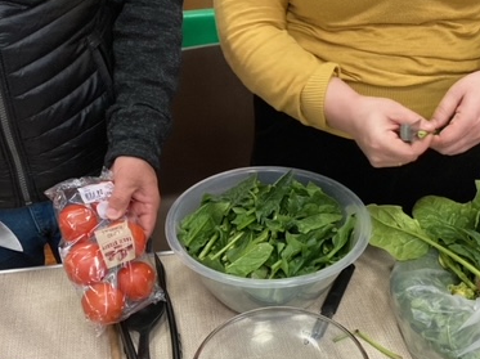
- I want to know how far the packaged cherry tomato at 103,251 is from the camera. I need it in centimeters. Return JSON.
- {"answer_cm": 126.4}
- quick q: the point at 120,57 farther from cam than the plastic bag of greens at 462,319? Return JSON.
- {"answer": true}
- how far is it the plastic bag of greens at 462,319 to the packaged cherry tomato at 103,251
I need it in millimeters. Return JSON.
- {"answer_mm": 494}
